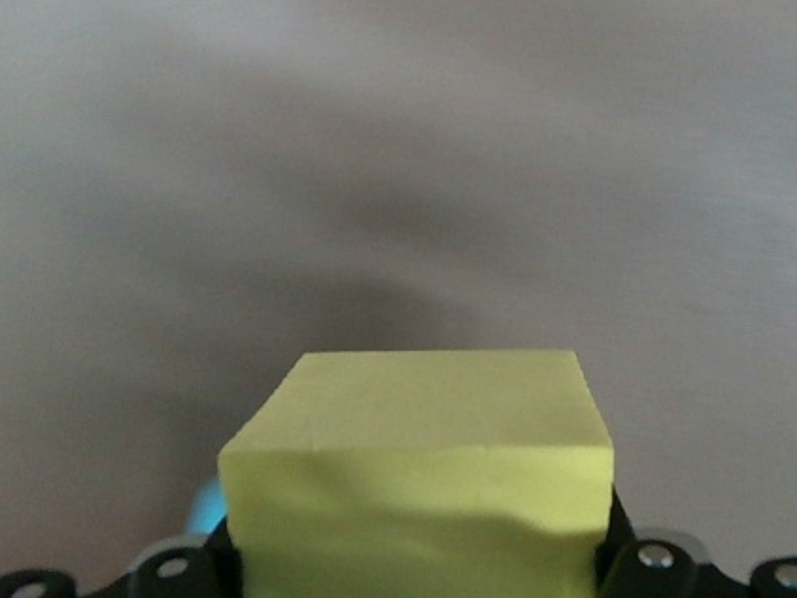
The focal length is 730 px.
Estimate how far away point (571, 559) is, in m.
0.118
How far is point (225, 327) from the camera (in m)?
0.287
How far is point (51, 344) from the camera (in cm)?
29.6
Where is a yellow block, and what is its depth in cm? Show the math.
Location: (422, 497)
Edge pixels: (229, 509), (609, 509)
Size in pixels = 609 − 229 = 380 px
True size ≈ 6.2 cm
Depth = focal length × true size ÷ size in pixels = 730 × 6.2 ÷ 380 = 11.9 cm
